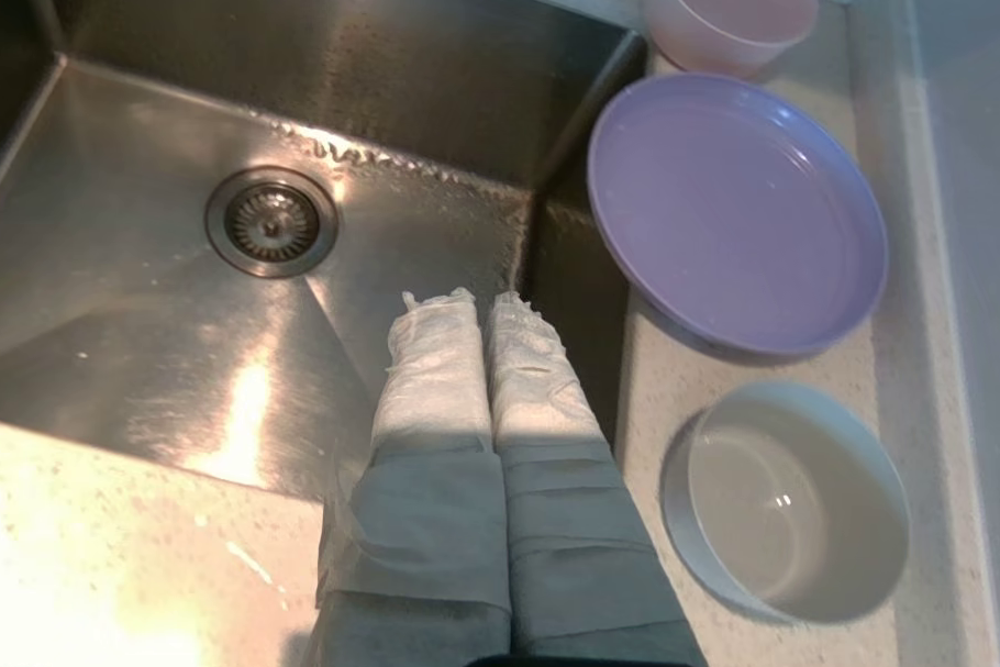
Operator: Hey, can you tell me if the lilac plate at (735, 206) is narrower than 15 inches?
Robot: yes
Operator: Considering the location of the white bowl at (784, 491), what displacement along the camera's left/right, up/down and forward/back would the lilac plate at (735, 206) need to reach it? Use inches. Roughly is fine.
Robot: 0 inches right / 7 inches down / 2 inches back
